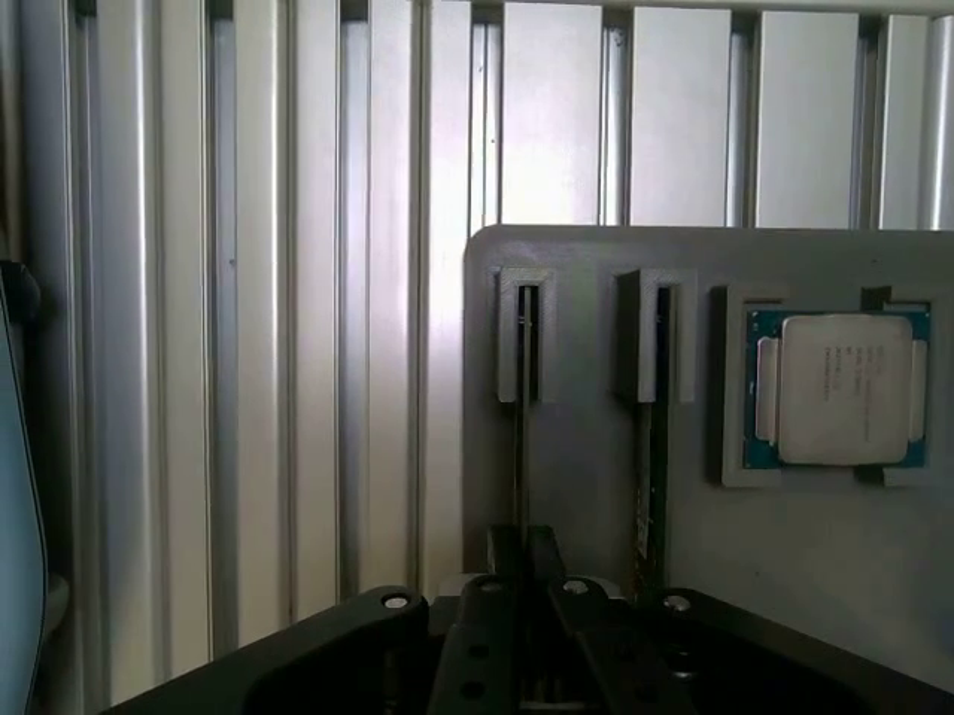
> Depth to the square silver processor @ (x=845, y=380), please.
16.3 centimetres
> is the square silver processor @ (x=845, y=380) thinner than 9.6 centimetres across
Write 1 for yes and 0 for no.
1
